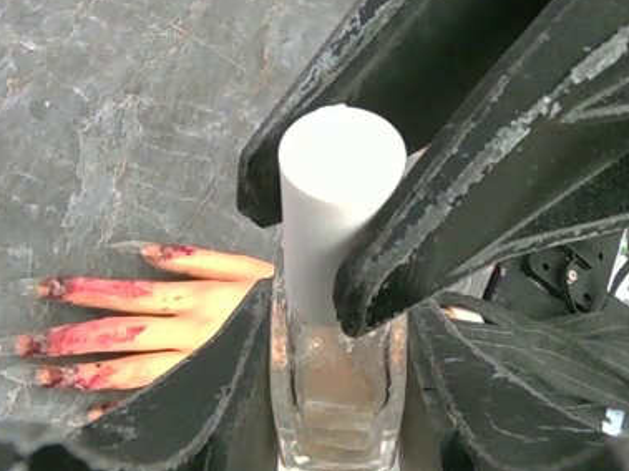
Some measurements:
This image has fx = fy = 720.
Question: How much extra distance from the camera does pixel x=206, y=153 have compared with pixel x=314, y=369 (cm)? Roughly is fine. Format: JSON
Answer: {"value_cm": 34}

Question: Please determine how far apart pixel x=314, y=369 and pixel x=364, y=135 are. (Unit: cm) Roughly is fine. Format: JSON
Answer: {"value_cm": 4}

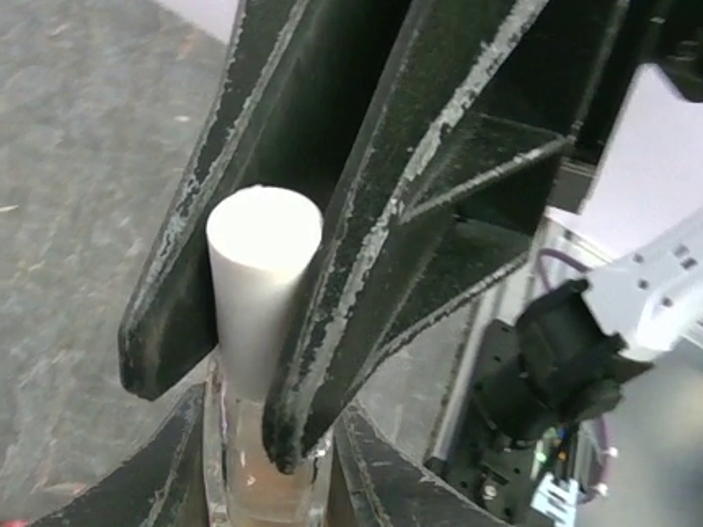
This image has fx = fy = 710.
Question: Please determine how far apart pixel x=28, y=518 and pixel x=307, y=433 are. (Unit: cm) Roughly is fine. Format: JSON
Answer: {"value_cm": 37}

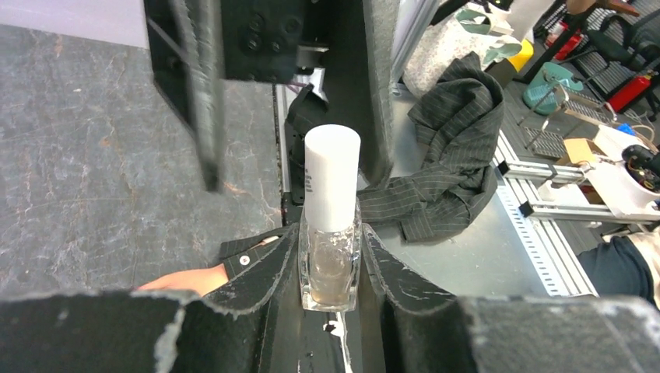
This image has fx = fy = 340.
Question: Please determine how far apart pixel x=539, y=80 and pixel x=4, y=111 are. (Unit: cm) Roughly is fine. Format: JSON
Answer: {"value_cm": 307}

